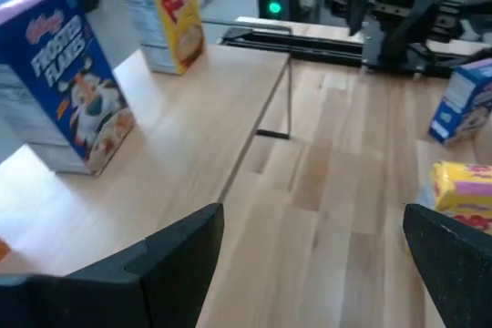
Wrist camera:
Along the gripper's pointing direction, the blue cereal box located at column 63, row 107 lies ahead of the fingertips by 105 mm.
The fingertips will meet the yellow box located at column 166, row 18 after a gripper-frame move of 137 mm left, 95 mm up and 233 mm forward.
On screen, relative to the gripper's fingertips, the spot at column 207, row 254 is lower.
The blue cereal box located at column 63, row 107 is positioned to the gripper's left.
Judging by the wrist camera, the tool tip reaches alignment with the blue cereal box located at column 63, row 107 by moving up.
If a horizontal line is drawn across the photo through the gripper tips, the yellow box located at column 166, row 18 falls above it.
